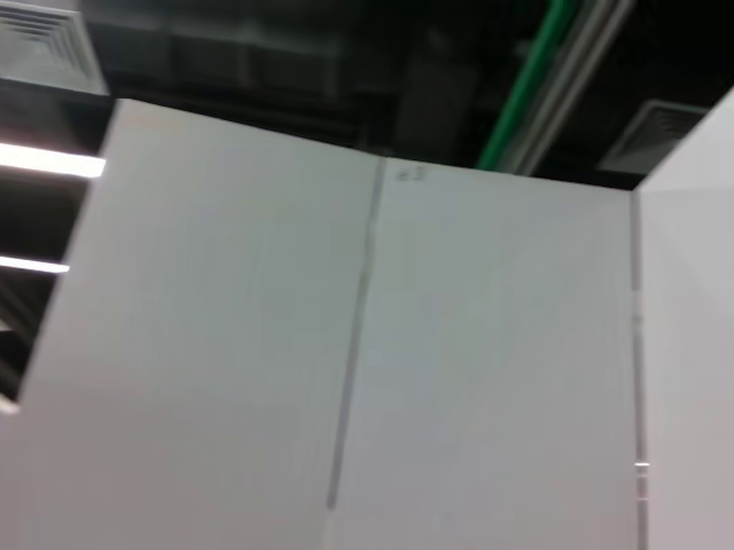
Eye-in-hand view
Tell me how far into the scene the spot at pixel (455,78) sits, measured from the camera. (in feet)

about 8.3 ft

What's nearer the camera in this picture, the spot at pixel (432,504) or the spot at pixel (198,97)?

the spot at pixel (432,504)

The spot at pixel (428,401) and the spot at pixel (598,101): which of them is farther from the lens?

the spot at pixel (598,101)

